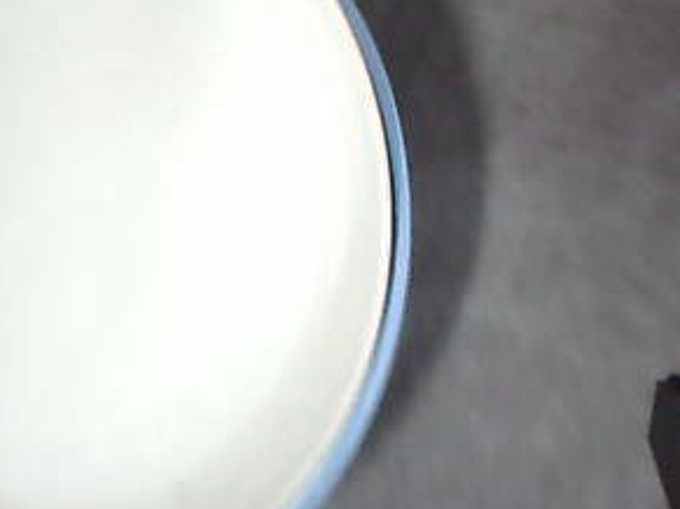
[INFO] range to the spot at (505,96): 23.7 centimetres
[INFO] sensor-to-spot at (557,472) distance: 23.8 centimetres
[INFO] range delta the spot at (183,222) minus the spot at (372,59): 3.3 centimetres
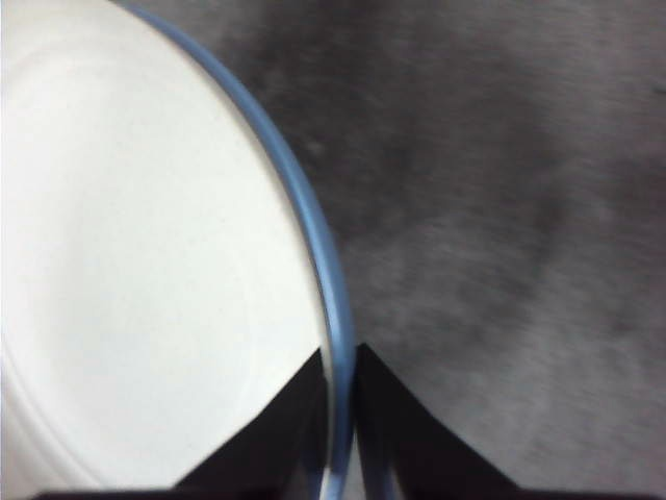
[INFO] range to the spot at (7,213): 18.3 centimetres
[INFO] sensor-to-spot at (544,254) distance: 17.7 centimetres
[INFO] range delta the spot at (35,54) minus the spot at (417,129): -4.9 centimetres
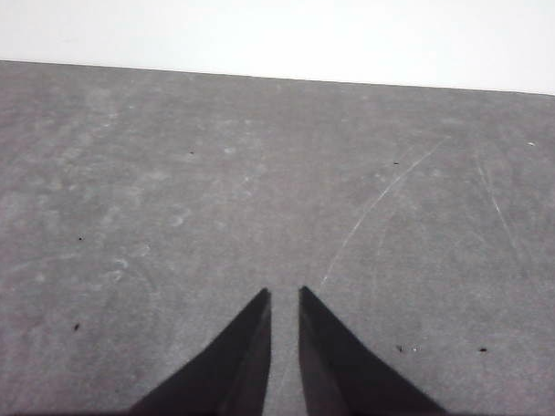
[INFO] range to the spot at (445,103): 64.2 centimetres
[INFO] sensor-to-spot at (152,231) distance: 33.4 centimetres
